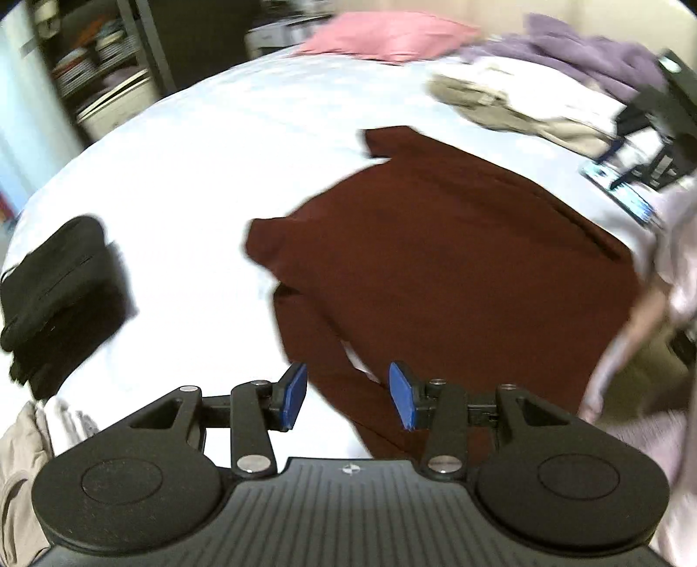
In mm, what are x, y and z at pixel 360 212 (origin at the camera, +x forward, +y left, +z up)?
(415, -14, 103)

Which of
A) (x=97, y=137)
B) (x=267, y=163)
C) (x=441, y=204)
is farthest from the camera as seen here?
(x=97, y=137)

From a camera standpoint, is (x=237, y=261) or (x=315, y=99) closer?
(x=237, y=261)

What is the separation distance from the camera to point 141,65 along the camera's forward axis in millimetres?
1550

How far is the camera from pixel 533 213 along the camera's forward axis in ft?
1.233

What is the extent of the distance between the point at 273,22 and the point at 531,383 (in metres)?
2.389

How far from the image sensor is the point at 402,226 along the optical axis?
39.1 cm

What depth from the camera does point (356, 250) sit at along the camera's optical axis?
37.4 centimetres

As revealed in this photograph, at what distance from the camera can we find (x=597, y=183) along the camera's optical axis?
1.398 ft

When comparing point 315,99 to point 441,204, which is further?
point 315,99

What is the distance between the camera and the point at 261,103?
787mm

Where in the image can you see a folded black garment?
[60,297]

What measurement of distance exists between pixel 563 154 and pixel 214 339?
26.08 inches

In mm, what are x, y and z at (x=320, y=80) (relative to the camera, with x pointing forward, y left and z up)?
(857, 90, 658)

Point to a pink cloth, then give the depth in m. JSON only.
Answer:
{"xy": [392, 34], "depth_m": 0.905}

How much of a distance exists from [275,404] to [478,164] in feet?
1.569

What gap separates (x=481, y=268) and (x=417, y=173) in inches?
7.83

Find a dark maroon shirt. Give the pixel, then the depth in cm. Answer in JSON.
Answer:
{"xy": [435, 244], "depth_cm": 36.7}

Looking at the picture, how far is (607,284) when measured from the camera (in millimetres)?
303

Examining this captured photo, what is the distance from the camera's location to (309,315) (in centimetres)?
32.5

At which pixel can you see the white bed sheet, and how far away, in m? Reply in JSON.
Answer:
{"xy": [196, 174], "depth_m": 0.571}
